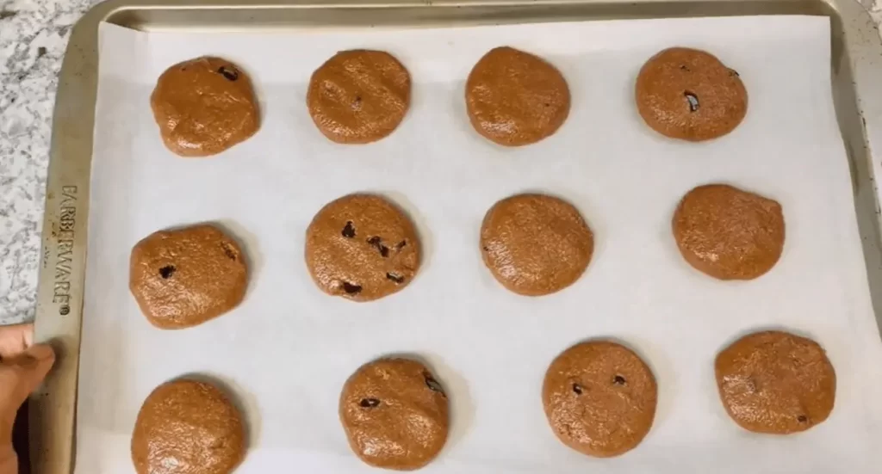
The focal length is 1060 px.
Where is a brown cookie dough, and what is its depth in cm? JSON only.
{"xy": [599, 398], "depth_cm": 52.8}
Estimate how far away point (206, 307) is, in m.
0.533
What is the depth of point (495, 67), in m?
0.562
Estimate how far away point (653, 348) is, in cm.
53.3
